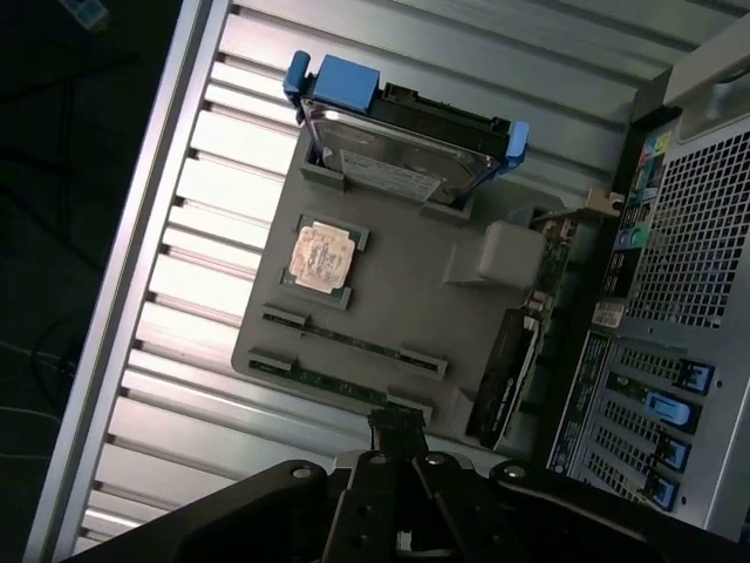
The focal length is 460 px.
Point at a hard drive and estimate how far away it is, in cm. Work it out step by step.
Pixel: (400, 143)
Edges: (292, 102), (498, 174)
Apparent size = √((498 − 292)² + (174 − 102)²) = 218 px
Actual size ≈ 11.0 cm
Depth = focal length × actual size ÷ apparent size = 460 × 11.0 ÷ 218 = 23.2 cm
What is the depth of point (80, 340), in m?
1.173
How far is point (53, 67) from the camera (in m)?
1.143
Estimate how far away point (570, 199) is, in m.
0.372
